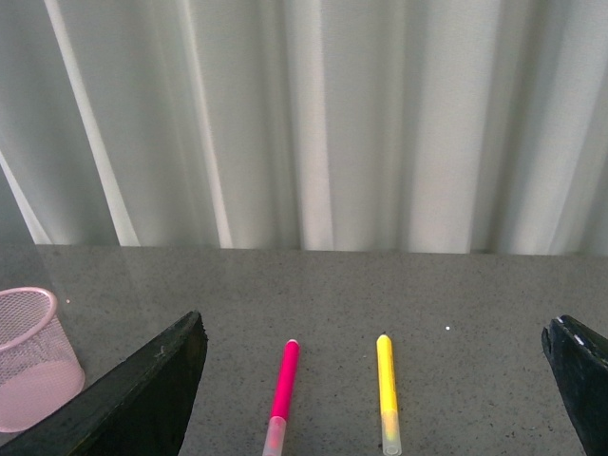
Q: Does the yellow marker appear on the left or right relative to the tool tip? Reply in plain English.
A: In the photo, the yellow marker is found to the right of the gripper.
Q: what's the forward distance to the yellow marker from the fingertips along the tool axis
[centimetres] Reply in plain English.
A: Counting only the direction the gripper points, the yellow marker is ahead of the jaw tips by 16.5 centimetres.
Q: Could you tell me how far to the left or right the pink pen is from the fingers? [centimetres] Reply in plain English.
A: The TCP must translate sideways to align with the pink pen, by 6.3 centimetres left.
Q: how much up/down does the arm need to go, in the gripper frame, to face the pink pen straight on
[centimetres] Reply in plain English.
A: To bring the jaws onto the pink pen vertically in the wrist view, the gripper should travel 26.0 centimetres down.
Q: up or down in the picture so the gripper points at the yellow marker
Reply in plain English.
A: As shown by the wrist cam, the gripper reaches the yellow marker in aim by moving down.
